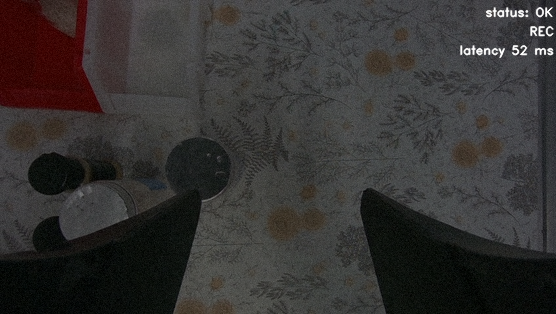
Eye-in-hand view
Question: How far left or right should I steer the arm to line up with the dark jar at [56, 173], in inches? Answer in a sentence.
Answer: The side-to-side move that centers the gripper on the dark jar at [56, 173] is 8.5 inches to the left.

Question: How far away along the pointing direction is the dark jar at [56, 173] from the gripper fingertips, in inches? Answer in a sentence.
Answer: Only counting the approach direction, the dark jar at [56, 173] is forward of the fingertip plane by 3.3 inches.

